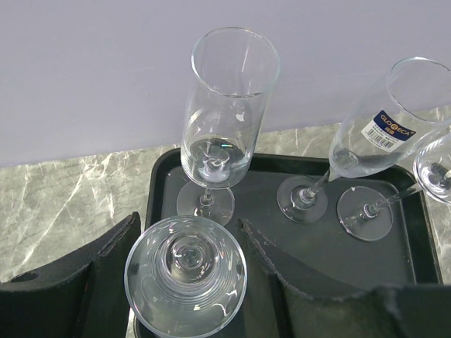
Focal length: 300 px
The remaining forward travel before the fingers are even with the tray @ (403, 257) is 9.3 centimetres.
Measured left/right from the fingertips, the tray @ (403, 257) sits 25.5 centimetres right.
